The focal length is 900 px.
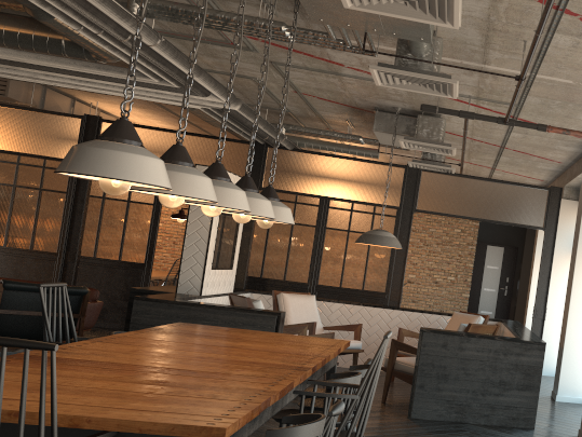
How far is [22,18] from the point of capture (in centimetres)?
893

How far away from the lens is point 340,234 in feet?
45.6

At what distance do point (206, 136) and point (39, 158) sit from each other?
6.32ft

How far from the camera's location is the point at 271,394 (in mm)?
4055

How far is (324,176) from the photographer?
12911 mm

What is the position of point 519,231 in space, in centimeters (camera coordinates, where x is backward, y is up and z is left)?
(-1963, -24, -469)

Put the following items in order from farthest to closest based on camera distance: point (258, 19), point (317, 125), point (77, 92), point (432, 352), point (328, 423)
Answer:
point (77, 92) → point (317, 125) → point (432, 352) → point (258, 19) → point (328, 423)

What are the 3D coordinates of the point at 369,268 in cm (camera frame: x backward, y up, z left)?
(-1380, -72, -107)

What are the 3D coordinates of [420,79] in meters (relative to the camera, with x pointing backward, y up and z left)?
(-6.70, 1.01, -0.87)

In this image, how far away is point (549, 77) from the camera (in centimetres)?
739

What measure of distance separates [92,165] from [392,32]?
2980 millimetres

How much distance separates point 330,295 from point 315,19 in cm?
803

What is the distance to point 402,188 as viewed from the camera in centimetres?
1271

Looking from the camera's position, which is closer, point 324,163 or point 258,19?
point 258,19

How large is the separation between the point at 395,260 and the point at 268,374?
8176 mm

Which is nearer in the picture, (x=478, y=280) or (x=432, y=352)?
(x=432, y=352)

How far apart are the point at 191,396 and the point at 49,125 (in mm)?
10075

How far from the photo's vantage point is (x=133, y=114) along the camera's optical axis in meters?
15.7

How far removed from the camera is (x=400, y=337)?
36.1 ft

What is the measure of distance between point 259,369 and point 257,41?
4.24 m

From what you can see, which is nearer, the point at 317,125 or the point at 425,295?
the point at 317,125

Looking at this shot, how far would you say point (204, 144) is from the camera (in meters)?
13.2

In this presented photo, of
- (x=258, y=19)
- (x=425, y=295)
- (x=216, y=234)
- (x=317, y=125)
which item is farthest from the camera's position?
(x=425, y=295)
